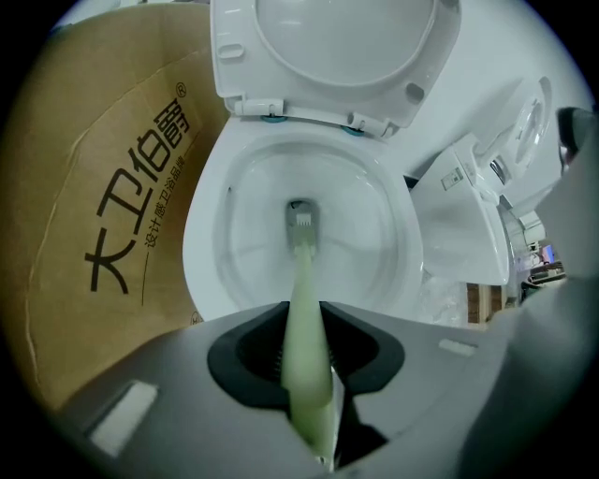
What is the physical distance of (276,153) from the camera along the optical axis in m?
0.261

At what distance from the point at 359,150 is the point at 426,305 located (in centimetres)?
85.0

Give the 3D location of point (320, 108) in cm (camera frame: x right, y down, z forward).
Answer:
(3.4, -23.8, 20.8)

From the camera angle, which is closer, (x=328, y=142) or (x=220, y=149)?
(x=220, y=149)

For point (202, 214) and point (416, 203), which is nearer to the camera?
point (202, 214)

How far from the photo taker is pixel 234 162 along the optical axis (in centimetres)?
19.4

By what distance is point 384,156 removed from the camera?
0.243 meters

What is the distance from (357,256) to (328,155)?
223mm

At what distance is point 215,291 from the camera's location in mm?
138

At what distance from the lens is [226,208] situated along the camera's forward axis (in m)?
0.207

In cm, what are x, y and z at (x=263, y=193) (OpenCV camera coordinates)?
(-8.4, -9.7, 29.7)

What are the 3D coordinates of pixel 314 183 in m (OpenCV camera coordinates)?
(0.030, -0.135, 0.342)

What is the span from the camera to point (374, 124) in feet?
0.701

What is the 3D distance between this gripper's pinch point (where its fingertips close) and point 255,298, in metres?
0.129

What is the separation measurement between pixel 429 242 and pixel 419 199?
0.744 ft

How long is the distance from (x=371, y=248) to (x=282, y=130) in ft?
0.930

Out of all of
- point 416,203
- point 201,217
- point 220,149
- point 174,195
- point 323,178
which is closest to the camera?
point 201,217

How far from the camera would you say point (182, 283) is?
252mm

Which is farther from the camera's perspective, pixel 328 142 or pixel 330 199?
pixel 330 199

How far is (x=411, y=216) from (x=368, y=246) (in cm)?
10.0

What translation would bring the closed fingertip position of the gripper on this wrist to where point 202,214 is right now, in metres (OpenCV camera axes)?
(-0.135, -0.083, 0.049)

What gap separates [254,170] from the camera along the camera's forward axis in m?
0.257

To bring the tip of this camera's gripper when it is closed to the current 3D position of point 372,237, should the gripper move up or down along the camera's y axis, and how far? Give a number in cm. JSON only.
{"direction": "up", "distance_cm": 5.4}

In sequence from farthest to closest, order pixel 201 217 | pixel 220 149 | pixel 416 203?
pixel 416 203
pixel 220 149
pixel 201 217

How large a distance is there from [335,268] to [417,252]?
0.527ft

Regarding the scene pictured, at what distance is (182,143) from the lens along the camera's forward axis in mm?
205

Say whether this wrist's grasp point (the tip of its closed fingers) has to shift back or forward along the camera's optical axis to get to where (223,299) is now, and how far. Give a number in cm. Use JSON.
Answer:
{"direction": "forward", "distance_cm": 2.7}
